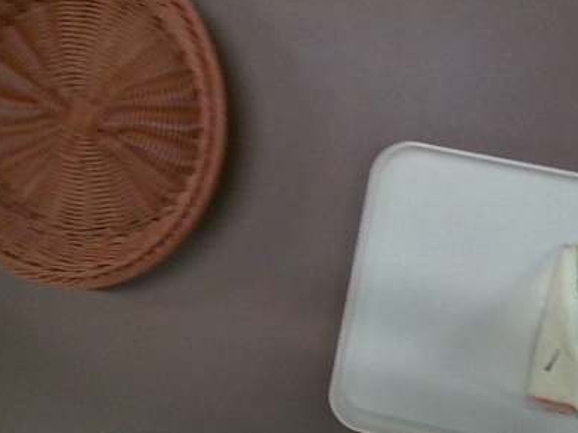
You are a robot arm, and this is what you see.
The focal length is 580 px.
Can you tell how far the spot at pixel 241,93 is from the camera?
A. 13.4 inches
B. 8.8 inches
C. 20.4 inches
C
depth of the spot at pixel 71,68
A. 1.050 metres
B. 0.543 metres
B
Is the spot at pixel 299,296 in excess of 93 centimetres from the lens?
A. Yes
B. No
B
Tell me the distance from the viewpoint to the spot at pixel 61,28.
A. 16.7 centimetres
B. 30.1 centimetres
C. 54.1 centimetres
C
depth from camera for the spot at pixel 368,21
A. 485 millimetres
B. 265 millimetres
A
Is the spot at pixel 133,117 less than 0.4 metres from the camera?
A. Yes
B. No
B
